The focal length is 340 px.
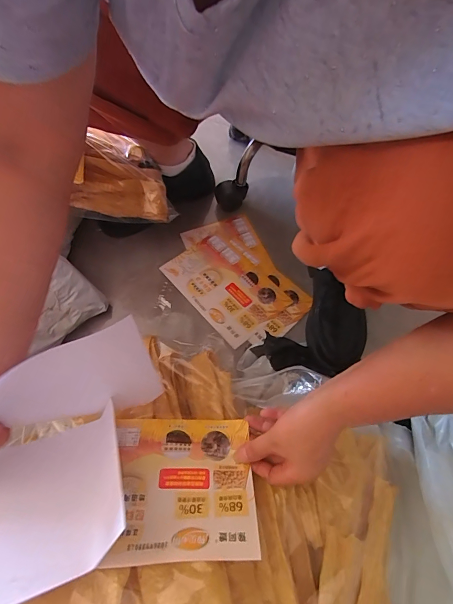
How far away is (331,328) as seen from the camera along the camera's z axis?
0.52 m

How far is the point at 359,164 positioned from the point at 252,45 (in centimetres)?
9.9

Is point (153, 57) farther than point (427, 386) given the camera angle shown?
No

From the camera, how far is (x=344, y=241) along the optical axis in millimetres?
229

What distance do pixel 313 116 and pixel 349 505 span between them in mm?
404

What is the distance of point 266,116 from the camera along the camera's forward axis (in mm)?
236

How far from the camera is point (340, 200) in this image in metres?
0.23

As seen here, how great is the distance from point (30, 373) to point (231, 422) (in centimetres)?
22.6

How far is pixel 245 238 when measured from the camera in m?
0.66

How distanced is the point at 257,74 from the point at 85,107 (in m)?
0.15

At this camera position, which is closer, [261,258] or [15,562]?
[15,562]

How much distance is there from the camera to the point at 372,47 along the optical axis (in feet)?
0.54

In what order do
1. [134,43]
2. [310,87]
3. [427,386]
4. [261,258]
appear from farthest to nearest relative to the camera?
[261,258]
[427,386]
[134,43]
[310,87]

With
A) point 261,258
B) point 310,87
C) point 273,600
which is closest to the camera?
point 310,87

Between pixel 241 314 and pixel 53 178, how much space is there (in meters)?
0.36

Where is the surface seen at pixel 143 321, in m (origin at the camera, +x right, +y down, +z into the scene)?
(-0.141, 0.032, 0.569)

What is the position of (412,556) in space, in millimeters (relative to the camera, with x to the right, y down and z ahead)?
(219, 299, 394)

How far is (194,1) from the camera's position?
0.17m

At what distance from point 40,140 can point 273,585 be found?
45.2 centimetres

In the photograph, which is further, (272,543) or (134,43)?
(272,543)

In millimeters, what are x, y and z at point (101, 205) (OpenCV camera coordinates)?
(-205, -159, 550)

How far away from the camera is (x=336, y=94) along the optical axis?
0.19 meters

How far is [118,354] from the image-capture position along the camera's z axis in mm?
342
